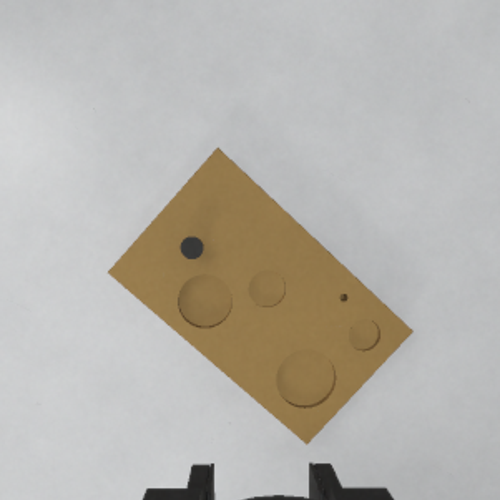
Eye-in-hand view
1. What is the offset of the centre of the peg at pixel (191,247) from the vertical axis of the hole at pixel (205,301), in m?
0.029
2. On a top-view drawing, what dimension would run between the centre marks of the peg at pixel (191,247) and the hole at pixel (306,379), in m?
0.093
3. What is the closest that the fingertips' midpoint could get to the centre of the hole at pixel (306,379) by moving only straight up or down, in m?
0.036
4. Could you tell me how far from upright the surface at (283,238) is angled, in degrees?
90
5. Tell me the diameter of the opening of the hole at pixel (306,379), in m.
0.033
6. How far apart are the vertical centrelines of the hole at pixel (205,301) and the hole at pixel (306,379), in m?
0.069
